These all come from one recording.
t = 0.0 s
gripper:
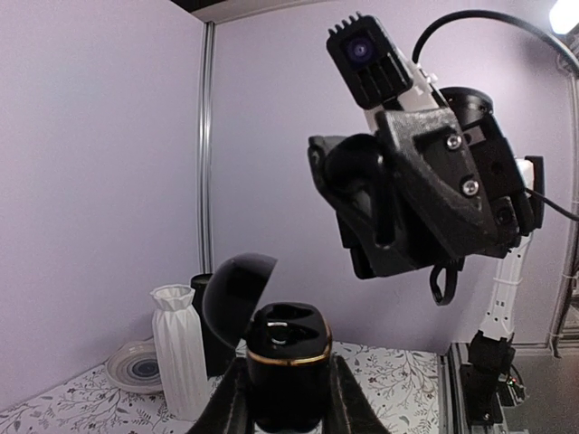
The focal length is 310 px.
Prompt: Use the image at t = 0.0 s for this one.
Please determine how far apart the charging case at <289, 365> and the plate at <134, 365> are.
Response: 0.679m

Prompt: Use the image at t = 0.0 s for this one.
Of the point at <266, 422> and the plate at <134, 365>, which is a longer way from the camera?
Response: the plate at <134, 365>

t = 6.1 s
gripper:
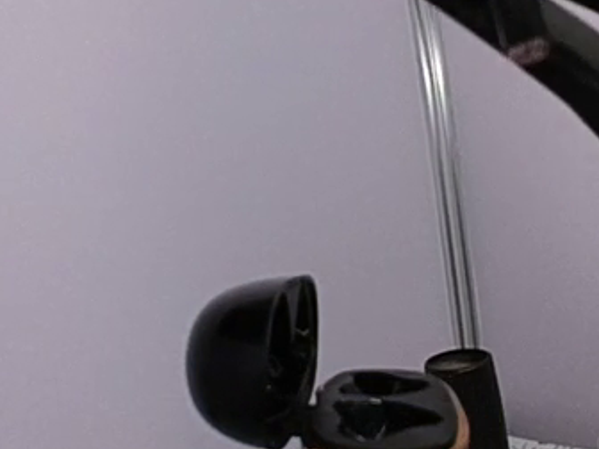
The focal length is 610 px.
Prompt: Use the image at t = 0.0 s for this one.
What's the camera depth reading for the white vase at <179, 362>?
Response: 0.424m

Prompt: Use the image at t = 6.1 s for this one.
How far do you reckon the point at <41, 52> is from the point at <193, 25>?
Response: 0.192m

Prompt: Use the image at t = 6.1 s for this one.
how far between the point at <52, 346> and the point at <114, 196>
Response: 0.174m

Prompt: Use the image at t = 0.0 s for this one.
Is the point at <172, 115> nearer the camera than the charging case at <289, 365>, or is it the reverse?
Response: the charging case at <289, 365>

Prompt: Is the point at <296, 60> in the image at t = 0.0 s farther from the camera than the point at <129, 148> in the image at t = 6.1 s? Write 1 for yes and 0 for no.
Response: 1

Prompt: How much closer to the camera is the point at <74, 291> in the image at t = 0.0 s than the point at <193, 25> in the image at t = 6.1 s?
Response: 0.174m

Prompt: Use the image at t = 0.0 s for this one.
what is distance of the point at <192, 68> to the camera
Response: 0.839m

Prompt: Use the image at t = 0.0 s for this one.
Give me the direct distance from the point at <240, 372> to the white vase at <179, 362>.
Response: 0.424m

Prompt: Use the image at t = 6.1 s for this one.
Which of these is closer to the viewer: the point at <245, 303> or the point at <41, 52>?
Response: the point at <245, 303>

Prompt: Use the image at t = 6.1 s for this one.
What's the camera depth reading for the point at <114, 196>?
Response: 0.645m

